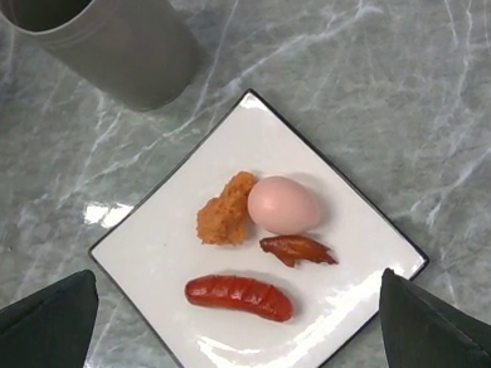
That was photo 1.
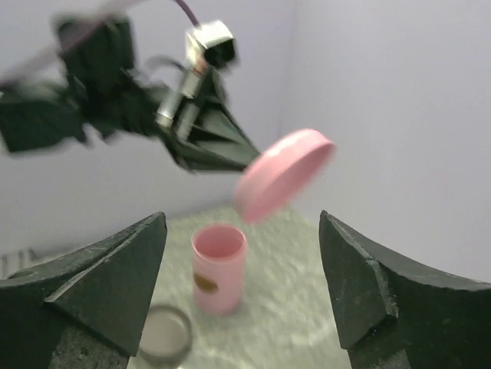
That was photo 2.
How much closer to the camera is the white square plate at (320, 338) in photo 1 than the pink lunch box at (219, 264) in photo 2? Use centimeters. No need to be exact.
14

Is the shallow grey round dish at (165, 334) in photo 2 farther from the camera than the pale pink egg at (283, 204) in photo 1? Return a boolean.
True

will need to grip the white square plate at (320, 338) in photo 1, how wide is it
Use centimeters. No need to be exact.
22

